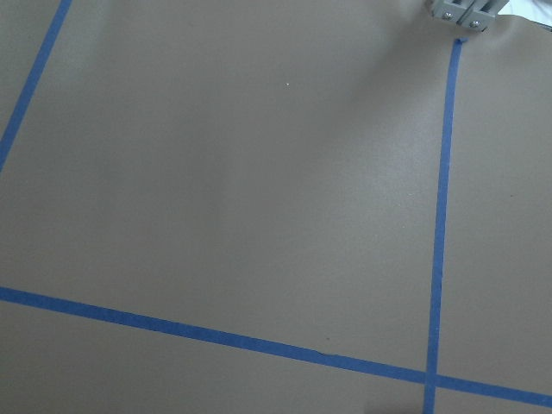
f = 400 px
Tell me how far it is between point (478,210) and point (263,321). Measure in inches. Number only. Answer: 9.2
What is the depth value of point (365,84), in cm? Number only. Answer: 40.8
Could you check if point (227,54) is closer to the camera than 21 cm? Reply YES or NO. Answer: NO.
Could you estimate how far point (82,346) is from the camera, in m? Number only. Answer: 0.315
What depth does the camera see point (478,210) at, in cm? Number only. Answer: 39.1
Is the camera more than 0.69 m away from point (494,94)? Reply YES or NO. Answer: NO.
